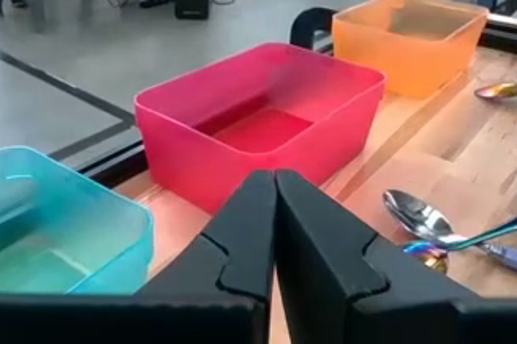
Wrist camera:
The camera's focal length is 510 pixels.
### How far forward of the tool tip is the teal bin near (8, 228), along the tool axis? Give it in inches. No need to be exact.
7 inches

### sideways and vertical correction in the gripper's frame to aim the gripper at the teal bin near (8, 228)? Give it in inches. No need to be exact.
6 inches left, then 5 inches down

